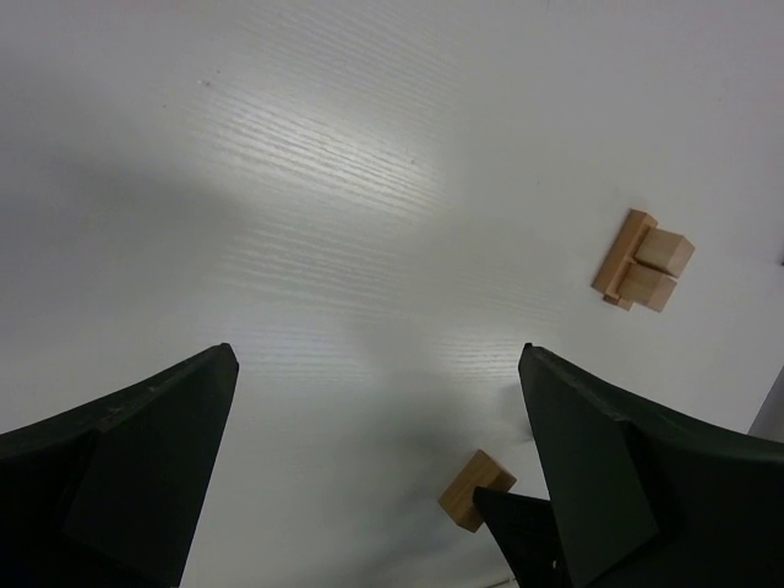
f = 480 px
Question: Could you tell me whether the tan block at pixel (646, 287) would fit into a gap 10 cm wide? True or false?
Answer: True

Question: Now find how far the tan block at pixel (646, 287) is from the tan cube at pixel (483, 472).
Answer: Close to 20.8 cm.

